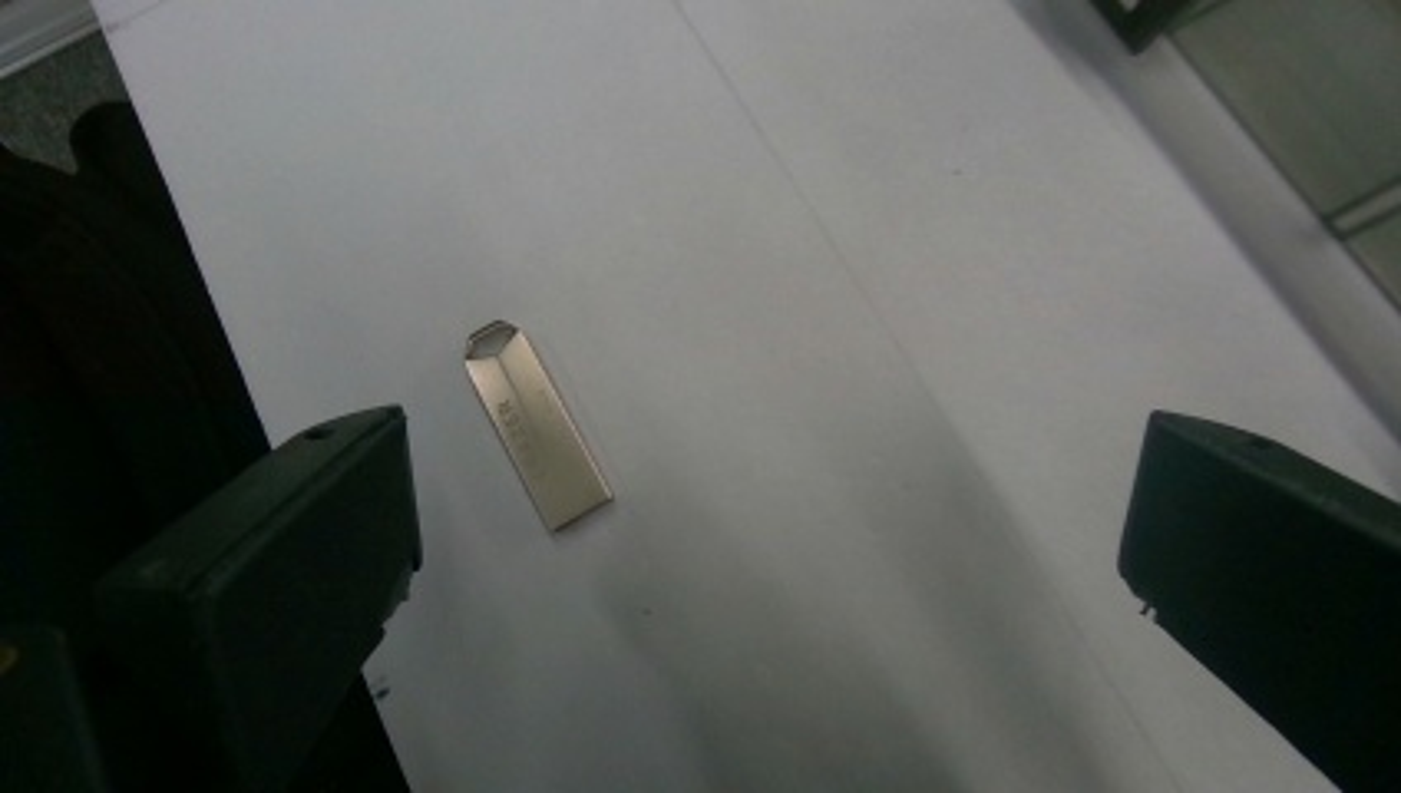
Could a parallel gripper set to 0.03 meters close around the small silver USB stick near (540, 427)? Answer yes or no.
Yes.
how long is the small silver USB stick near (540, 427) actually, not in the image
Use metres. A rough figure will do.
0.04 meters.
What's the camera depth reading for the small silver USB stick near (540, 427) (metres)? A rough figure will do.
0.13 meters.
